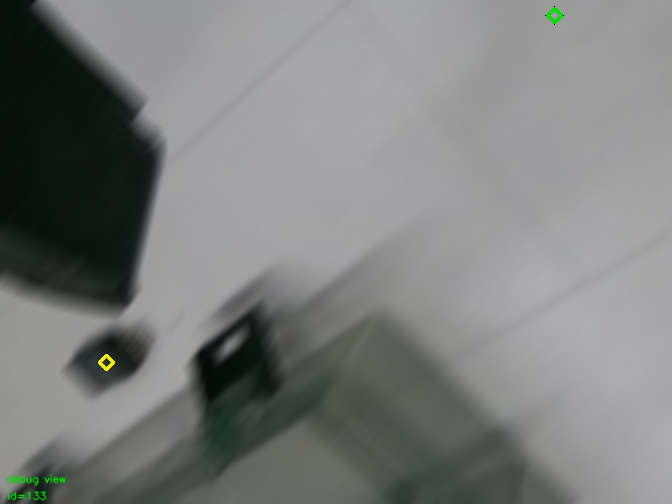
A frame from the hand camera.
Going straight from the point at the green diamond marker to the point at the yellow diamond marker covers 17.1 cm.
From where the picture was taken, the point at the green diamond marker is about 16.2 cm away.
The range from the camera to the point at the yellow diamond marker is 25.4 cm.
